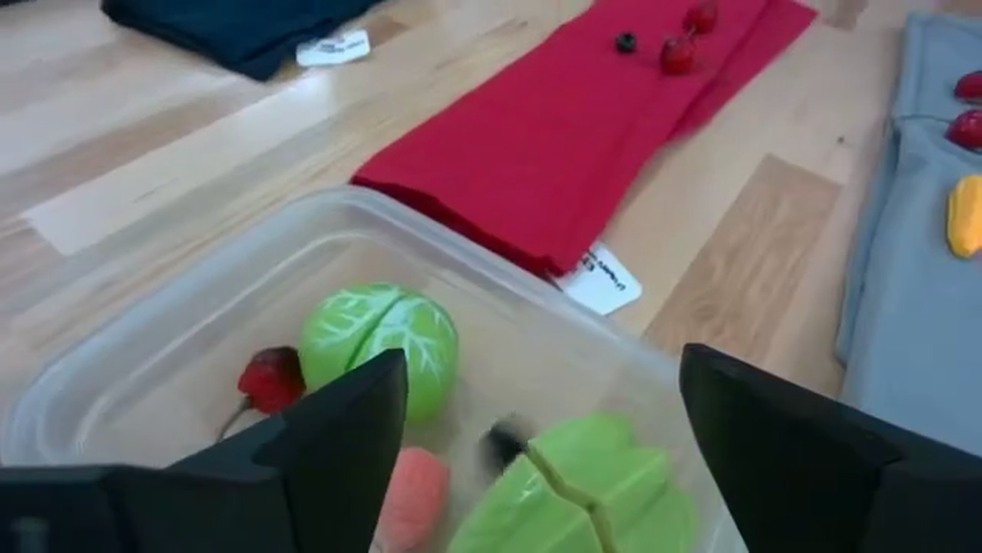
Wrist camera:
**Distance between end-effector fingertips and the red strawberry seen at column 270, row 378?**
About 10.4 cm

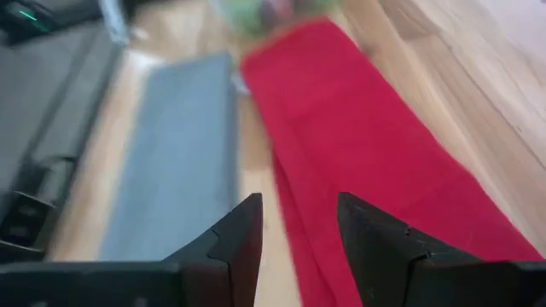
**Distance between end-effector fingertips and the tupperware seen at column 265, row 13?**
About 28.7 cm

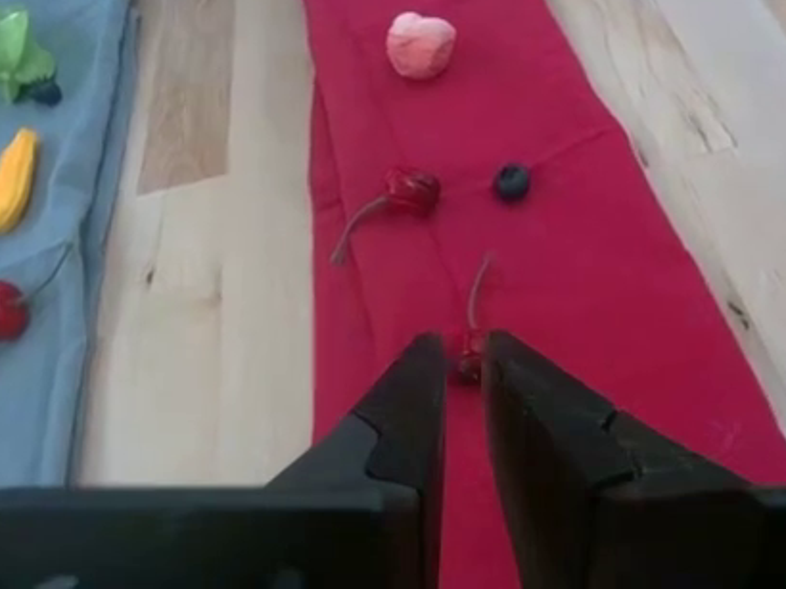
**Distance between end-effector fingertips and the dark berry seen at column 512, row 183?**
About 14.6 cm

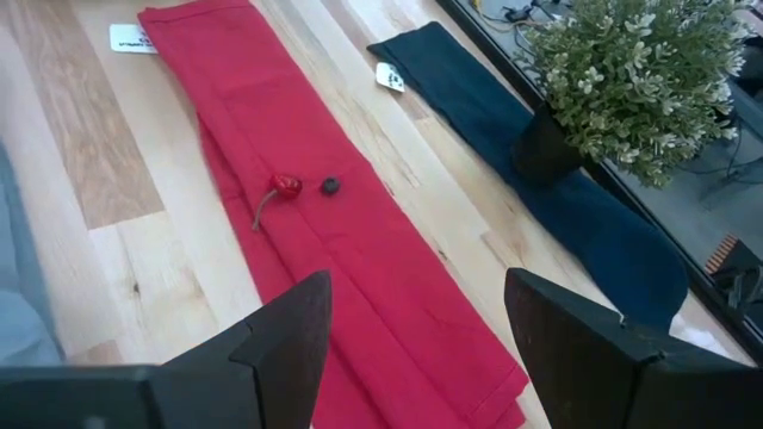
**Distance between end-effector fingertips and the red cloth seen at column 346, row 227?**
About 20.8 cm

